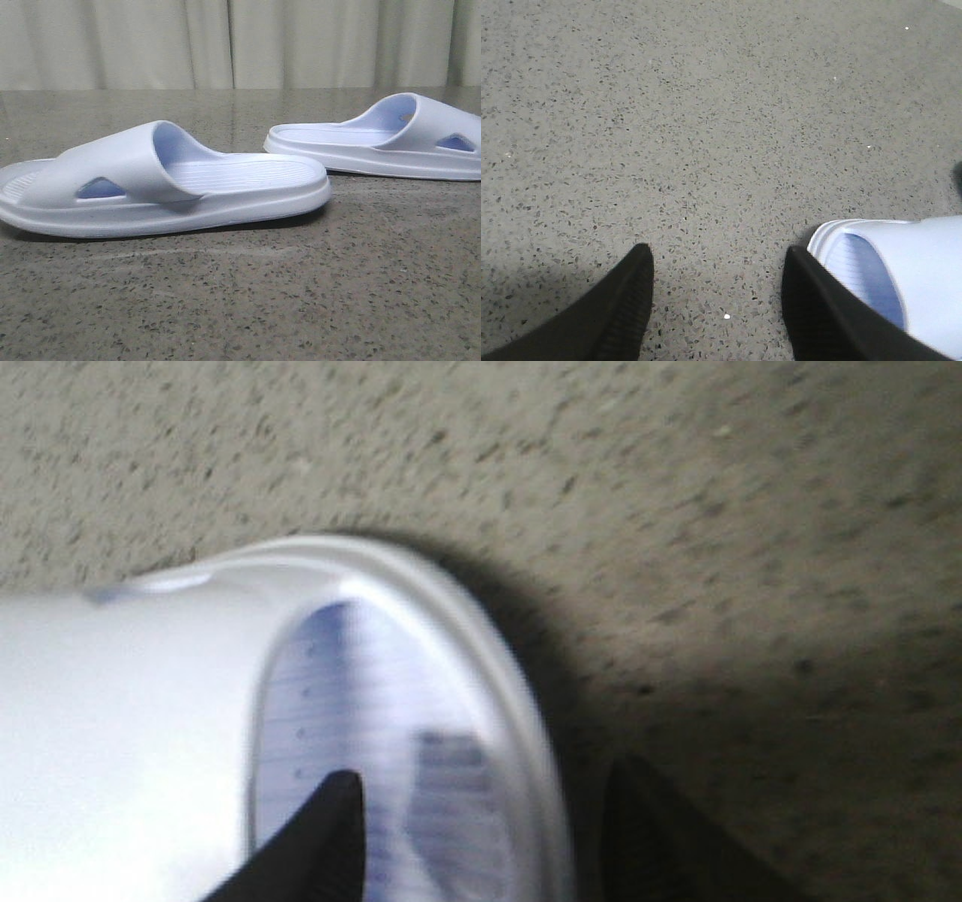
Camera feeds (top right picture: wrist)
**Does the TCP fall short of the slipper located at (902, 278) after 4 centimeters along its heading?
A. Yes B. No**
A

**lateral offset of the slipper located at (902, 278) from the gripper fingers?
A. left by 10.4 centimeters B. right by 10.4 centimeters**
B

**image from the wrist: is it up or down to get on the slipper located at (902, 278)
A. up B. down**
B

